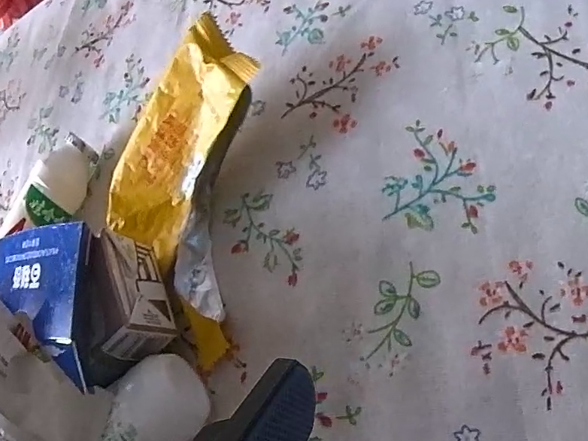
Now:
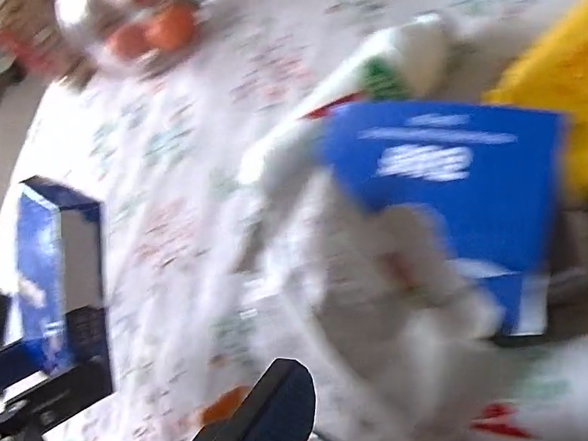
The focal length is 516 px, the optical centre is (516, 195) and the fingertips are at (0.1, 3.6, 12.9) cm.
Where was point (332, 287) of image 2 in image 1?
out of view
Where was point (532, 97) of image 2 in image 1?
[127, 192]
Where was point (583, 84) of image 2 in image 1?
[157, 171]
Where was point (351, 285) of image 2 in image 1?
out of view
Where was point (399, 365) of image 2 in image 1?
[36, 413]
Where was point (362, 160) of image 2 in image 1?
[7, 279]
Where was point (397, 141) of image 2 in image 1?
[17, 263]
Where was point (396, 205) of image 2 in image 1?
[18, 310]
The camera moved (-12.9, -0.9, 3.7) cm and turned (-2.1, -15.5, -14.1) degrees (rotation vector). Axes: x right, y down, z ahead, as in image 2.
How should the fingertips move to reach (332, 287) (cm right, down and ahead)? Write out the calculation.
In image 1: out of view, so can't triangulate
Depth by eye ≈ 14.6 cm
Right of the camera ≈ -5.5 cm
Down from the camera ≈ 2.8 cm
From the fingertips = (right, down, depth) − fingertips = (-5.5, 2.8, 14.6) − (0.1, 3.6, 12.9) = (-5.6, -0.8, 1.7) cm
Would closing now pinch that exact spot? no
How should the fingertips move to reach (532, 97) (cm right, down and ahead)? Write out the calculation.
In image 1: (127, 192)
Lens distortion: too large to triangulate
Depth by eye ≈ 20.5 cm
Right of the camera = (x − centre x) × depth ÷ focal length = (532 − 516) × 20.5 ÷ 516 = 0.6 cm
Down from the camera = (y − centre y) × depth ÷ focal length = (97 − 195) × 20.5 ÷ 516 = -3.9 cm
From the fingertips = (right, down, depth) − fingertips = (0.6, -3.9, 20.5) − (0.1, 3.6, 12.9) = (0.5, -7.5, 7.6) cm
Would closing now pinch that exact spot? no
